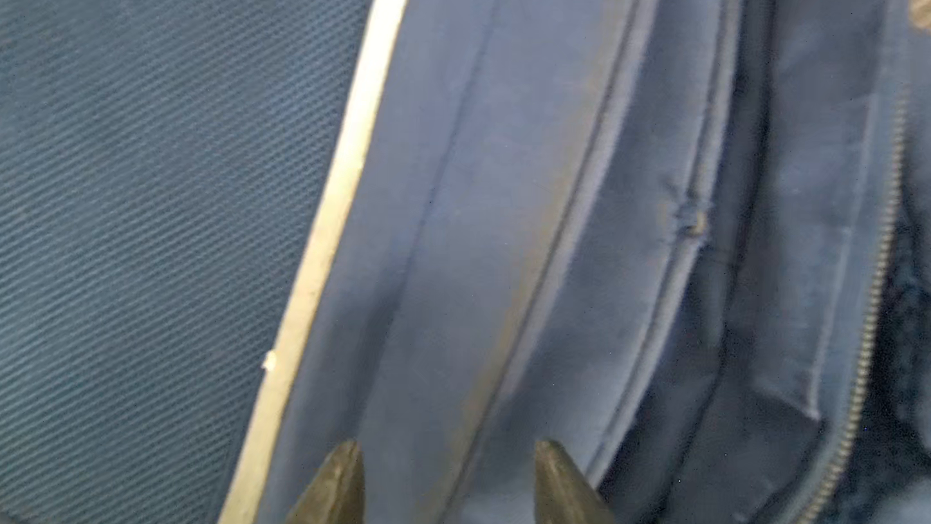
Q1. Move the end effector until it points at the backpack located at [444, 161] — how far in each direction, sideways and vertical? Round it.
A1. 0 centimetres right, 6 centimetres up

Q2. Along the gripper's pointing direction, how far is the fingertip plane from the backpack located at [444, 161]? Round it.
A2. approx. 3 centimetres

